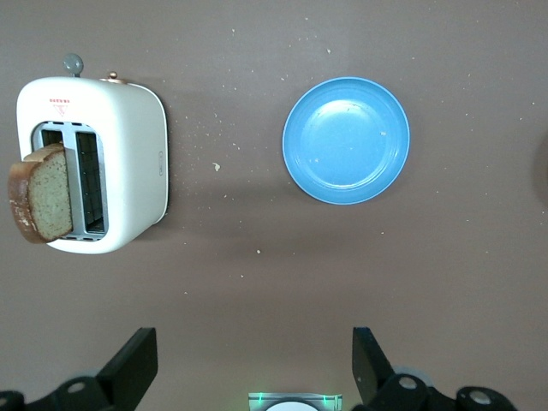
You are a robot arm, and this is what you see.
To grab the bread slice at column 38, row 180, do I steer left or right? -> left
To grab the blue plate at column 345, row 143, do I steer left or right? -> right
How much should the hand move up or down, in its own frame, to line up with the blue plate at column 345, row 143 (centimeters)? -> 13.5 centimeters up
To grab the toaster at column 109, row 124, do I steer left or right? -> left
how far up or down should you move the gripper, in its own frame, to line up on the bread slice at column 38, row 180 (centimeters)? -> 7.6 centimeters up
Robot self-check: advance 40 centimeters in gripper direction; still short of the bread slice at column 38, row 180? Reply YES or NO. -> NO
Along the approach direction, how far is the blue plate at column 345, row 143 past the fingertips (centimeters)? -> 38.5 centimeters
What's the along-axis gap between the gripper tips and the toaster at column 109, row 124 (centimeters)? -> 23.9 centimeters
